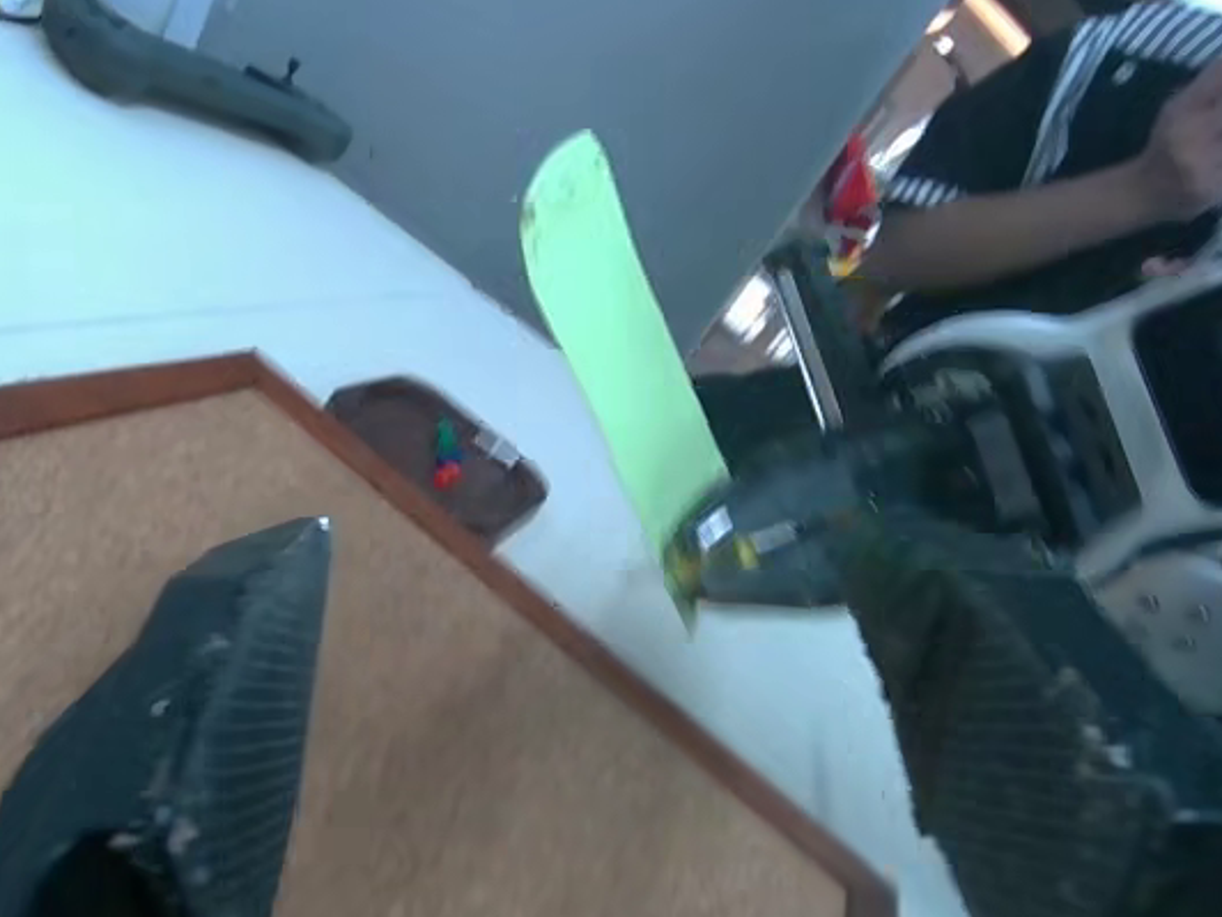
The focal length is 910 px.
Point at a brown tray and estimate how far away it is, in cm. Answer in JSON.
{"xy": [396, 412], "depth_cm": 39.1}
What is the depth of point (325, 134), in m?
0.73
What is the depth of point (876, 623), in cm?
9.0
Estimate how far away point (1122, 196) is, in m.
0.86
